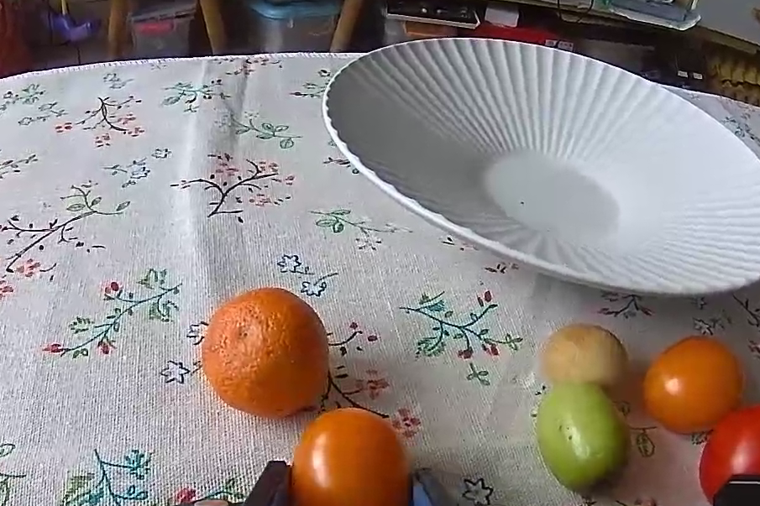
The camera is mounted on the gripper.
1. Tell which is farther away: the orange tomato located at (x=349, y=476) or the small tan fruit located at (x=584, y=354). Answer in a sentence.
Of the orange tomato located at (x=349, y=476) and the small tan fruit located at (x=584, y=354), the one with the larger depth is the small tan fruit.
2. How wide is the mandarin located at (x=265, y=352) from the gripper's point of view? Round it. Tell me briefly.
The width of the mandarin located at (x=265, y=352) is 4 cm.
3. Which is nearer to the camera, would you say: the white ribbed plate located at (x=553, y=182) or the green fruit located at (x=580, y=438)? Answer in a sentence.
Of the white ribbed plate located at (x=553, y=182) and the green fruit located at (x=580, y=438), the lower depth value goes to the green fruit.
